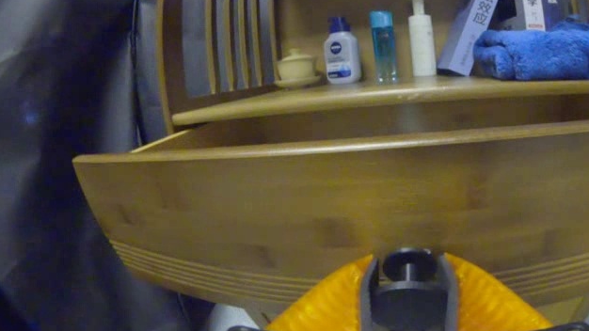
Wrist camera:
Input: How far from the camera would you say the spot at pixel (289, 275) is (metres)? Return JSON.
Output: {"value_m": 0.19}
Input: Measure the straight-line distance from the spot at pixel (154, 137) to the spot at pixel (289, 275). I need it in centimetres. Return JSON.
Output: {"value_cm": 79}
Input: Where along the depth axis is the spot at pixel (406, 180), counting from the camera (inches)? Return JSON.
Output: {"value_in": 6}
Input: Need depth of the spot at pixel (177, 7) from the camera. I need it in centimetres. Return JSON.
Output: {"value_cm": 36}
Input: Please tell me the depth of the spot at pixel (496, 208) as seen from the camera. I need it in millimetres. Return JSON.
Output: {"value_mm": 131}
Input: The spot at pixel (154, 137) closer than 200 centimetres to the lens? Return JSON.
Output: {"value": true}
